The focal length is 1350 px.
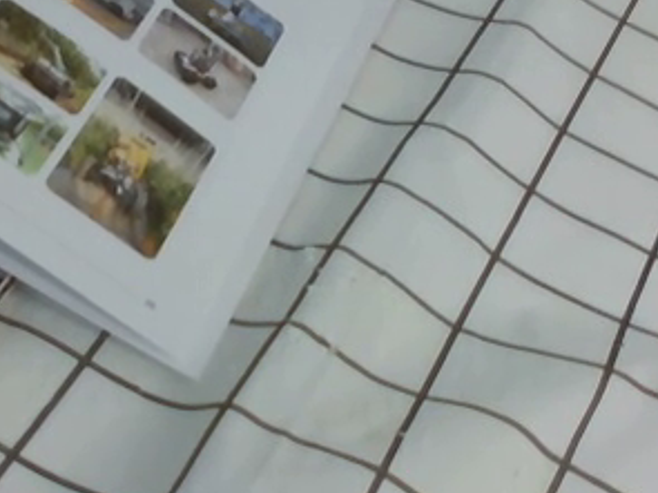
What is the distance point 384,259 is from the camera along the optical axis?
429mm

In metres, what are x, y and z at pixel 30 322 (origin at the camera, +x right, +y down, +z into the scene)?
(-0.085, 0.021, 0.382)

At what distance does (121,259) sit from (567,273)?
151 mm

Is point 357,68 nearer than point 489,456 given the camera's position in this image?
No

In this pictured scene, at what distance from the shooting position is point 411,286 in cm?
42.7

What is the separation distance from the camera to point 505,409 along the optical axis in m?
0.403

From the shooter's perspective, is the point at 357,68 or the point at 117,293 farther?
the point at 357,68

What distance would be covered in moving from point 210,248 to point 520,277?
0.338 ft

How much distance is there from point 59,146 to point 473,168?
0.480 feet

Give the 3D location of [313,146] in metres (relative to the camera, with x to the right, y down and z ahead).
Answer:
(-0.005, -0.034, 0.461)

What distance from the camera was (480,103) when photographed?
493 millimetres

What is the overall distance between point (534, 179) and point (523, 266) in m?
0.042

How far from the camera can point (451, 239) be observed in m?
0.445

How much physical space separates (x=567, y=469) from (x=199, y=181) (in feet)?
0.466

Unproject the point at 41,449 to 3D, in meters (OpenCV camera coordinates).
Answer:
(-0.077, 0.054, 0.354)

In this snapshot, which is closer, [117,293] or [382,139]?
[117,293]

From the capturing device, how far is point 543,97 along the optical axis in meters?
0.507

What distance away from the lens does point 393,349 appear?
0.408 m

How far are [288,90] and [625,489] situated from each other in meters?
0.174

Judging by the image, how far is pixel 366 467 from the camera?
1.232ft

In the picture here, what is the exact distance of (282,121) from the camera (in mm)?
458
